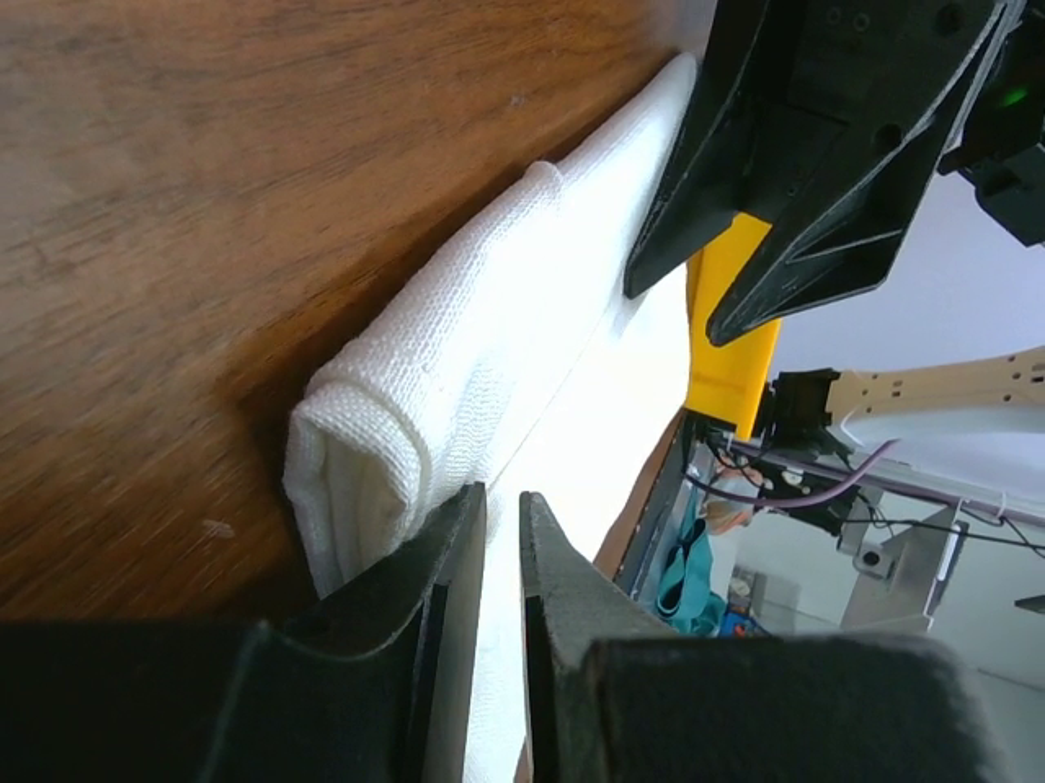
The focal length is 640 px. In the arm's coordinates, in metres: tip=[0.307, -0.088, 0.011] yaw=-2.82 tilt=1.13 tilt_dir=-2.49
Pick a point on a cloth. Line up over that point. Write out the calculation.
Cloth: pixel (510, 374)
Where the gripper would land: (490, 499)
Error right in the image ~ 0.016 m
Error up in the image ~ 0.025 m
Image right, in the arm's axes = (cos(yaw), sin(yaw)) = (cos(-2.82), sin(-2.82)) = (-0.949, -0.316)
Image up, in the arm's axes = (-sin(yaw), cos(yaw)) = (0.316, -0.949)
Move = error right * image right + error up * image up = 0.016 * (-0.949, -0.316) + 0.025 * (0.316, -0.949) = (-0.007, -0.029) m
Goal = tip + move = (0.307, -0.088) + (-0.007, -0.029) = (0.300, -0.117) m
Length of the move = sqrt((-0.007)**2 + (-0.029)**2) = 0.030 m
Lined up to begin with (within 0.02 m)? 0.030 >= 0.02, so no
